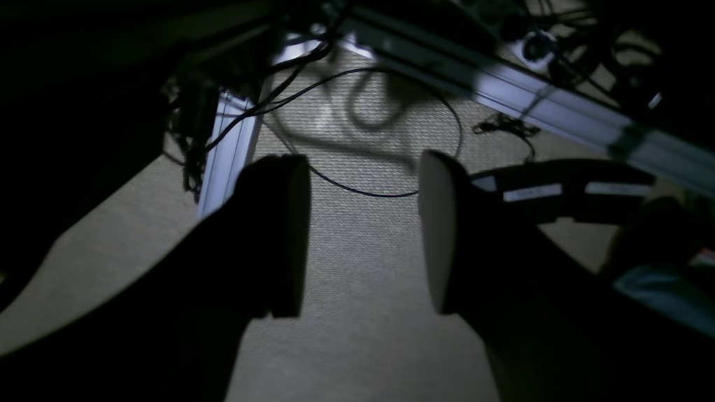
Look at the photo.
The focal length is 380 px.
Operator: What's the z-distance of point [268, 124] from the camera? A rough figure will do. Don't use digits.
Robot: sixty-six centimetres
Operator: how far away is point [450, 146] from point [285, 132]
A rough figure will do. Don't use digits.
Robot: twenty-nine centimetres
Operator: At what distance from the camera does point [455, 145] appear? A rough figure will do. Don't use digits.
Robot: sixty-five centimetres
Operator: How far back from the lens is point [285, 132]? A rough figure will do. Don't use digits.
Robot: sixty-six centimetres
